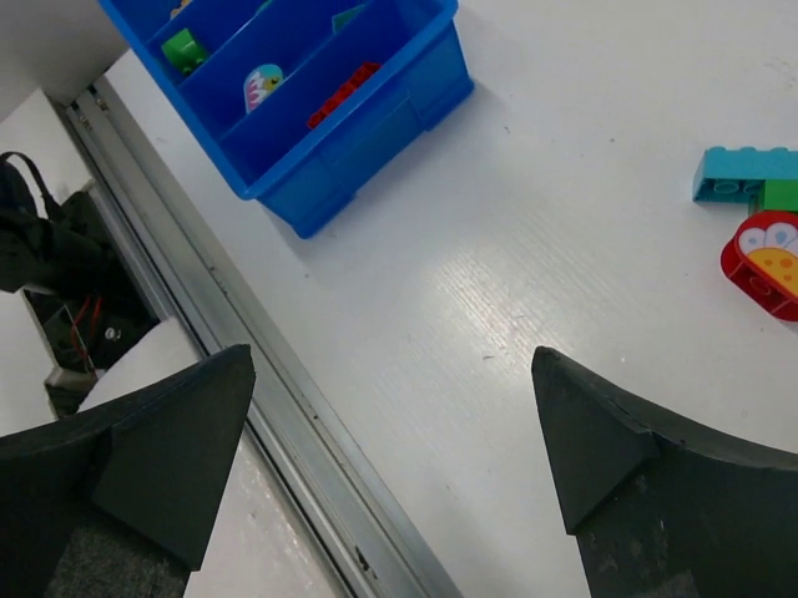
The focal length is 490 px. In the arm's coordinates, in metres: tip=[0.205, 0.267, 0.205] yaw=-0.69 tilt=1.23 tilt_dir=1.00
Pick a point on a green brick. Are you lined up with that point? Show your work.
Green brick: at (774, 193)
Where the gripper would land if it went straight down: (495, 416)
Error right in the image ≈ 0.172 m
Error up in the image ≈ 0.116 m
Image right, in the arm's axes = (cos(yaw), sin(yaw)) = (cos(-0.69), sin(-0.69)) = (0.771, -0.637)
Image up, in the arm's axes = (-sin(yaw), cos(yaw)) = (0.637, 0.771)
Move = error right × image right + error up × image up = 0.172 × (0.771, -0.637) + 0.116 × (0.637, 0.771) = (0.207, -0.020) m
Goal = tip + move = (0.205, 0.267) + (0.207, -0.020) = (0.412, 0.247) m
Distance to move = √(0.207² + (-0.020)²) = 0.208 m
Lined up (within 0.02 m)? 0.208 ≥ 0.02, so no
